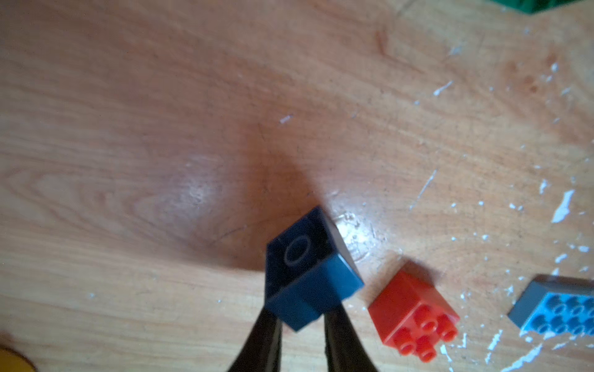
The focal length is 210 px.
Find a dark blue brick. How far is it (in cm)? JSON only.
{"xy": [312, 275], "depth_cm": 6.9}
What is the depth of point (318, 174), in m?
0.09
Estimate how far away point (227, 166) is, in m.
0.09
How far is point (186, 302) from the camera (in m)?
0.11
